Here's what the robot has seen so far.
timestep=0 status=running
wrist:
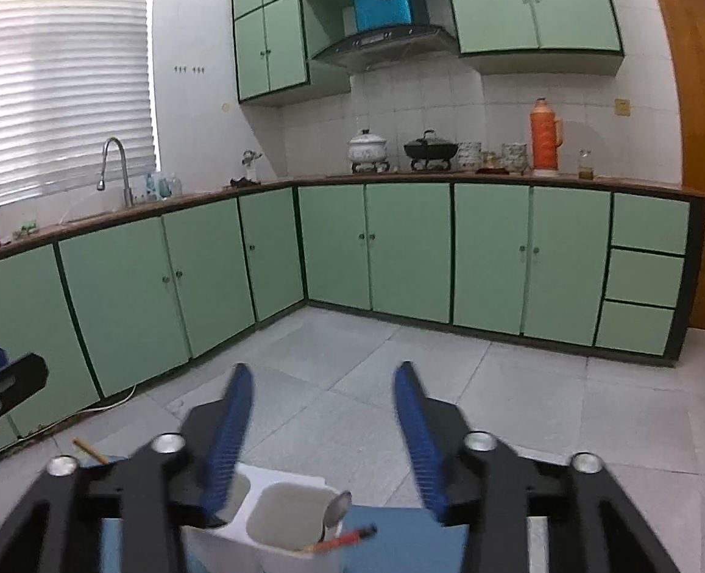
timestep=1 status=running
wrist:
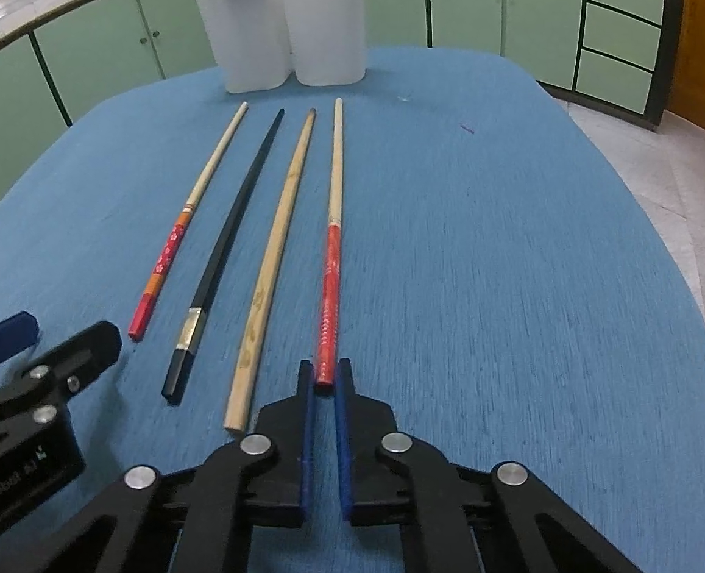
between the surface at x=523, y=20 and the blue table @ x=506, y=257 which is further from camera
surface at x=523, y=20
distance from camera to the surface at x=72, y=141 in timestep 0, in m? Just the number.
1.41
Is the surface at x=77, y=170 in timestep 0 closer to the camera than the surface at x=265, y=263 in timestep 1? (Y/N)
N
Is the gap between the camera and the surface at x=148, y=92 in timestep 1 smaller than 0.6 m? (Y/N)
Y
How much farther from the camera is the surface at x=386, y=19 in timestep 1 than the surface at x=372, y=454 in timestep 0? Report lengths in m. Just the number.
0.43
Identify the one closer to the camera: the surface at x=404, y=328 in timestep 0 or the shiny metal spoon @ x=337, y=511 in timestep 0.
shiny metal spoon @ x=337, y=511 in timestep 0
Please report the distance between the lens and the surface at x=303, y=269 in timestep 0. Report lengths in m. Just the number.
2.30
